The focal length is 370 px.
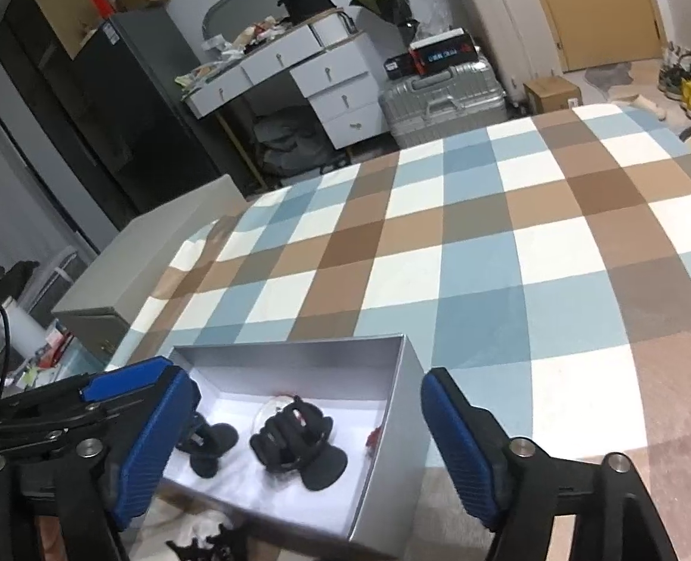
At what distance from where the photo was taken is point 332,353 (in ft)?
0.642

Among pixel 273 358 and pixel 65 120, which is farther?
pixel 65 120

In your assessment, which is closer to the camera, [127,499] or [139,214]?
[127,499]

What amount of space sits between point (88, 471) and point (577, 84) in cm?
206.0

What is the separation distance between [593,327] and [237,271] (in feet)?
1.271

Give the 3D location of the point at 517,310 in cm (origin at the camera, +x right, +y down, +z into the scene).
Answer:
(11.4, 2.0, 22.4)

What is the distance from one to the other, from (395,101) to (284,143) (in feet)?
2.635

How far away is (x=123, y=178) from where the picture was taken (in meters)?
2.168

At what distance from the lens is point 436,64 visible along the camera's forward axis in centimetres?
114.7

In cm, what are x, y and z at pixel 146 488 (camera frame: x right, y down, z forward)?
(-4.6, 5.0, 6.7)

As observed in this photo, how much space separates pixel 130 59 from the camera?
4.806 ft

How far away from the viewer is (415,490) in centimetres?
16.1

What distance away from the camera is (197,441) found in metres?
0.214

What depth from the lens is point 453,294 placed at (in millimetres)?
261

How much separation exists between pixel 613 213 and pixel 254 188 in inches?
83.15

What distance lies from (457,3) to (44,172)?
10.771ft

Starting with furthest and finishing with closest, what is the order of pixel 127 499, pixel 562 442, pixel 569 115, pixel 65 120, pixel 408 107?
pixel 65 120 → pixel 408 107 → pixel 569 115 → pixel 562 442 → pixel 127 499

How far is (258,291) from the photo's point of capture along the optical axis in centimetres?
38.8

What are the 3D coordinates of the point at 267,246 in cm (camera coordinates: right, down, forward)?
(-9.8, -4.3, 45.8)

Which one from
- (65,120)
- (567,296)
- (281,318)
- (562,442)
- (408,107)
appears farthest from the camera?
(65,120)

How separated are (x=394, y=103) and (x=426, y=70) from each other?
0.608ft

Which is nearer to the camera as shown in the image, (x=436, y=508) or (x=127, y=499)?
(x=127, y=499)

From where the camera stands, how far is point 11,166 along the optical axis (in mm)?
2124
